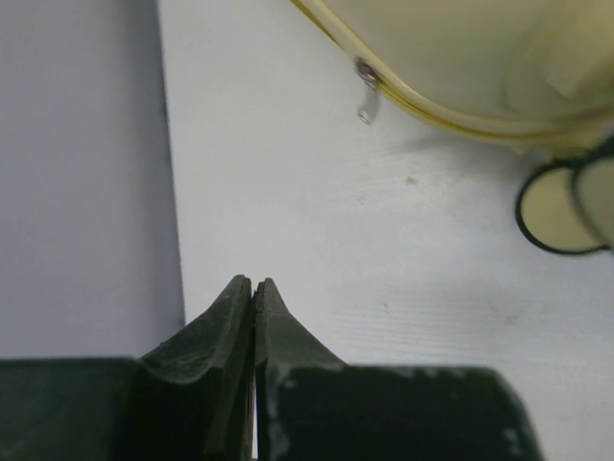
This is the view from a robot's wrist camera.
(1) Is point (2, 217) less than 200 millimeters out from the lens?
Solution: No.
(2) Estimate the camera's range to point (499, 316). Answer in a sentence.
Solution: The depth is 301 millimeters.
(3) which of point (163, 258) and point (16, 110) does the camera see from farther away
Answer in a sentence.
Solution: Point (163, 258) is further.
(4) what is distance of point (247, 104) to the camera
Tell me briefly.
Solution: About 374 millimeters.
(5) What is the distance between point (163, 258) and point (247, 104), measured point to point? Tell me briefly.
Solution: Straight line: 179 millimeters.
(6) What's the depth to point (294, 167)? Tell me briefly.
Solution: Roughly 358 millimeters from the viewpoint.
